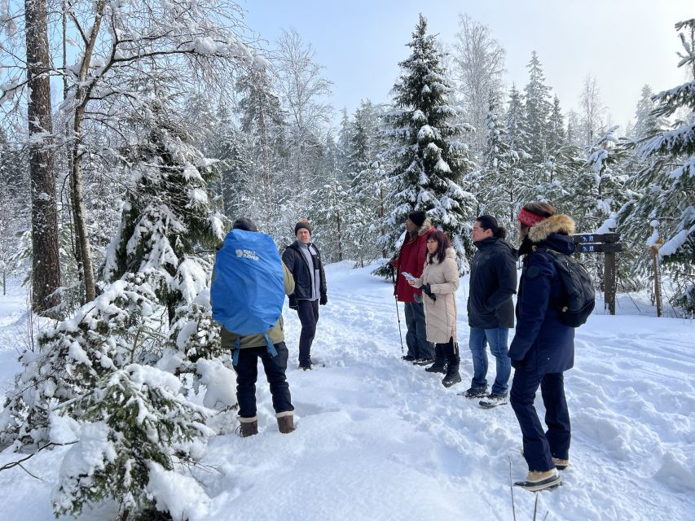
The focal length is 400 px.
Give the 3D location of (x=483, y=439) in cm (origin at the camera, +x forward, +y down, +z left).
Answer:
(339, 153, -116)

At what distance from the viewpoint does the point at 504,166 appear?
20.4 m

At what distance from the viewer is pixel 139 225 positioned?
20.7 ft

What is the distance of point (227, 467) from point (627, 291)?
1336cm

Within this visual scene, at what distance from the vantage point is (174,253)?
21.4 feet

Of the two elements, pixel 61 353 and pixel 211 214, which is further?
pixel 211 214

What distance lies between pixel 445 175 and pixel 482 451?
12.5 metres

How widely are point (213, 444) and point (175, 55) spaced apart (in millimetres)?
4066

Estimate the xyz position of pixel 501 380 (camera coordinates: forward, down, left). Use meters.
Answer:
(4.20, 1.27, -1.63)

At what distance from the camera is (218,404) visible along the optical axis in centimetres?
368

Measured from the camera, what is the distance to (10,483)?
2.76 m

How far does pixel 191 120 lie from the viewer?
16.4 ft

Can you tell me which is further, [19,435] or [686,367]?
[686,367]

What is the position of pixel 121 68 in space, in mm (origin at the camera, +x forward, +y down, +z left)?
(4488, -2170, 2552)

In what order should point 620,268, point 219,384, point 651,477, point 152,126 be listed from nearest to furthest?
point 651,477
point 219,384
point 152,126
point 620,268

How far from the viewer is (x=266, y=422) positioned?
3.80 metres

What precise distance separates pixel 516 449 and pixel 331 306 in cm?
864

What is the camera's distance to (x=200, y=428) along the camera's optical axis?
2.51 m

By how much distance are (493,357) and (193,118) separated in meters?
5.26

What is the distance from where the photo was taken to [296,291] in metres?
5.57

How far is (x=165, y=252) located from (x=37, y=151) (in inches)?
91.9

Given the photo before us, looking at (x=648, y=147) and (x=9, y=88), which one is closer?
(x=9, y=88)

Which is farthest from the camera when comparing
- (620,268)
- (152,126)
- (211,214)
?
(620,268)
